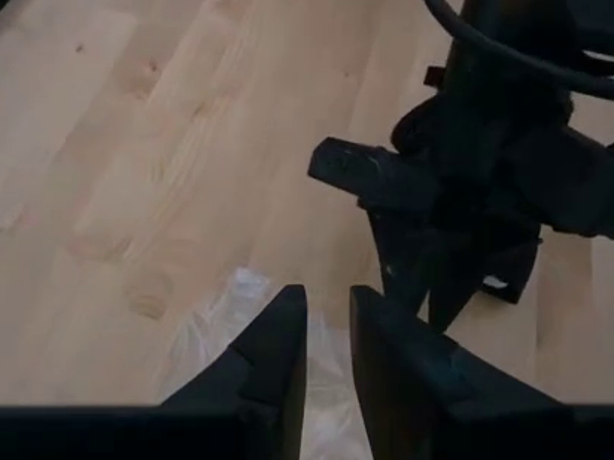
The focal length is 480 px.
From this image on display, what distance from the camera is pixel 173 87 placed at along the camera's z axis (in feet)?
1.37

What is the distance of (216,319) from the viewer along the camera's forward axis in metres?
0.33

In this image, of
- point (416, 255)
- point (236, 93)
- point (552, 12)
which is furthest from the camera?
point (236, 93)

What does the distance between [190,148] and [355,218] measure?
0.15 meters

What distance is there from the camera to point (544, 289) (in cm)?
38.1

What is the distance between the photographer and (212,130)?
40.2 centimetres

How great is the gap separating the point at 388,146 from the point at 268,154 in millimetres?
105

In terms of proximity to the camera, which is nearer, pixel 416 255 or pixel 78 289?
pixel 416 255

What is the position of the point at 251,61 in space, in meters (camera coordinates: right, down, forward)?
(-0.052, -0.156, 0.443)

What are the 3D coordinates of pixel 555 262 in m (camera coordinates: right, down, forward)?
(0.198, 0.026, 0.394)

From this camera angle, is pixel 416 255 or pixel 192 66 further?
pixel 192 66

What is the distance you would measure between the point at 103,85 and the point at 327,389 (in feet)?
1.02

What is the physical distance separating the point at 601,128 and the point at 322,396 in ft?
1.21

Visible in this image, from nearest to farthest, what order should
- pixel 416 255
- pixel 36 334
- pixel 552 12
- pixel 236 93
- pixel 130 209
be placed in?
pixel 552 12 → pixel 416 255 → pixel 36 334 → pixel 130 209 → pixel 236 93

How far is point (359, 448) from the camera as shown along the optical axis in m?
0.31

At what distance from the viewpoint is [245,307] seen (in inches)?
13.38

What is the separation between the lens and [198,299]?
0.34 m

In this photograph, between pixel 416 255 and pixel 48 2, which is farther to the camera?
pixel 48 2

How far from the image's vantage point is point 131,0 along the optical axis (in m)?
0.46

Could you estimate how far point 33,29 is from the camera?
42.5 cm

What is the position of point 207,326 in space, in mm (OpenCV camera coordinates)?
(-68, 67, 330)

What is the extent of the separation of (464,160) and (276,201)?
0.17 meters

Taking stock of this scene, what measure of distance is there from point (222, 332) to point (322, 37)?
30.3 centimetres
